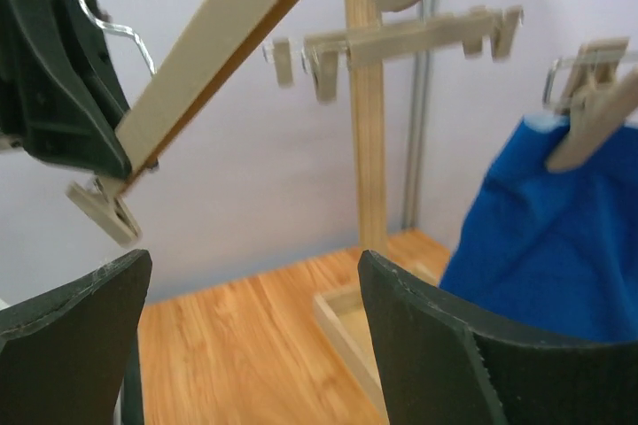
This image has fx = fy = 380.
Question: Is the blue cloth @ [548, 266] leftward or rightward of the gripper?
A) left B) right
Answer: B

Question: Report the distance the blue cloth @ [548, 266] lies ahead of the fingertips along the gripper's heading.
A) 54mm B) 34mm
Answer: B

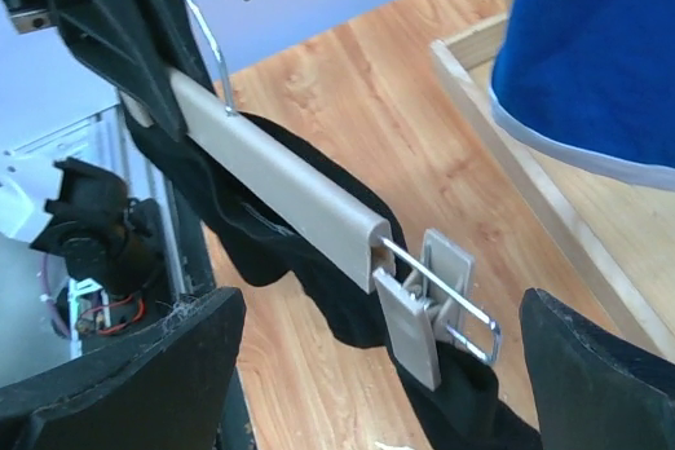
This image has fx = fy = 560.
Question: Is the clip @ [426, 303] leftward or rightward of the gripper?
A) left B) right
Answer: B

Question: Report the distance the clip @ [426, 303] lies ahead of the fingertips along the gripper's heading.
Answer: 12mm.

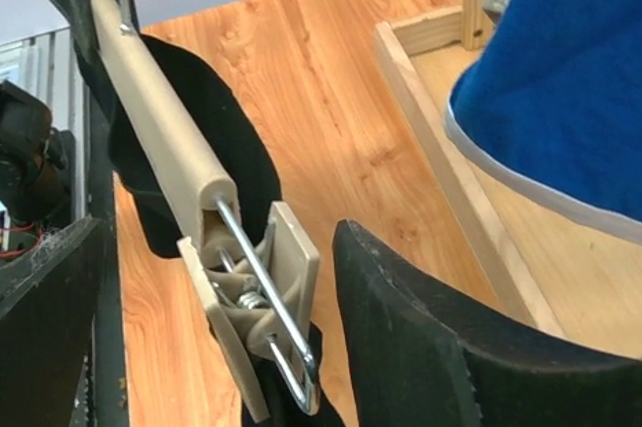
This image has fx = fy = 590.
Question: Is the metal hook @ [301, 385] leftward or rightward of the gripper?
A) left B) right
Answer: B

